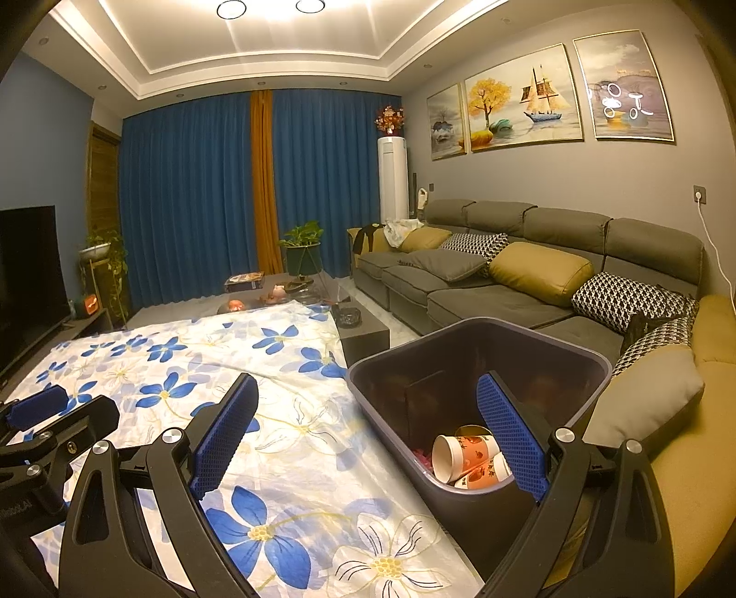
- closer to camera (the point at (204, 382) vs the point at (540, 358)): the point at (540, 358)
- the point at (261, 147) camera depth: 2.76 meters
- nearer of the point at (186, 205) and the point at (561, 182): the point at (561, 182)
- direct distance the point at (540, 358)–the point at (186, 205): 3.43 meters
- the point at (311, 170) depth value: 3.03 meters
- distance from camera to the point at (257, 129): 2.67 meters
